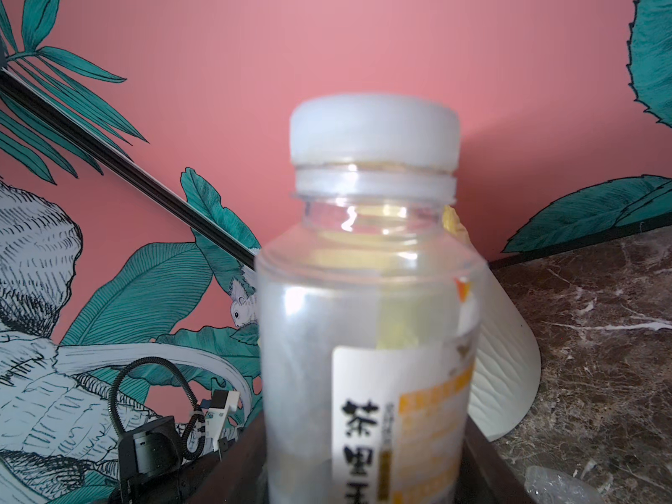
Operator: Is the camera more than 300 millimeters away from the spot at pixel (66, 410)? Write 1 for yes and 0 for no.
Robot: 1
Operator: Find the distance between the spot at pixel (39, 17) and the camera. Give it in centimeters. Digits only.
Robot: 57.0
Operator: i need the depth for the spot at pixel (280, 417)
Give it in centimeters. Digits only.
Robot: 6.5
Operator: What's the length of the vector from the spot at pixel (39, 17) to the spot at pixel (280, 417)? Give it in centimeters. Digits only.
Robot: 84.6
